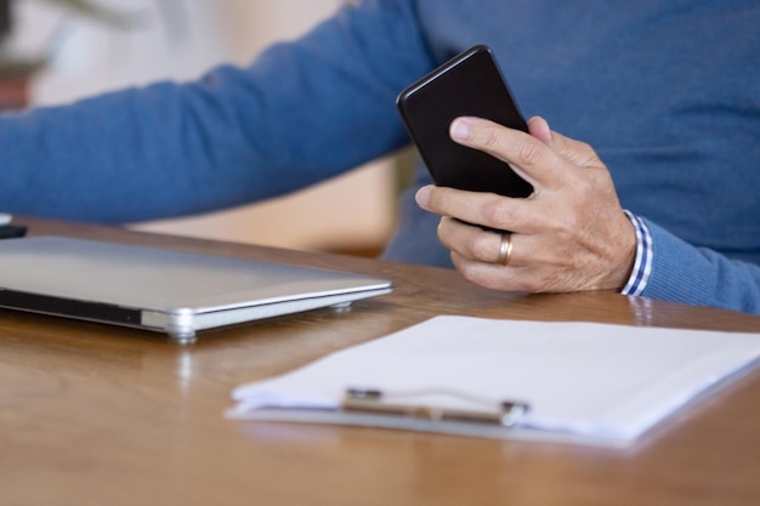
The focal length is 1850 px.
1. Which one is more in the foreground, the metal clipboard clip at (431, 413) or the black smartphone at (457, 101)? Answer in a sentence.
Weighing the metal clipboard clip at (431, 413) against the black smartphone at (457, 101) for camera distance, the nearer is the metal clipboard clip.
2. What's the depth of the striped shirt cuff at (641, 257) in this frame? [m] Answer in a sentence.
The z-distance from the camera to the striped shirt cuff at (641, 257) is 1.587 m.
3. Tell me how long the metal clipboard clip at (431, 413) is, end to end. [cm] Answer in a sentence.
The overall length of the metal clipboard clip at (431, 413) works out to 11.0 cm.
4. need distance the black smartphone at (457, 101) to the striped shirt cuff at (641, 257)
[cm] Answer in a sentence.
The distance from the black smartphone at (457, 101) to the striped shirt cuff at (641, 257) is 22.8 cm.
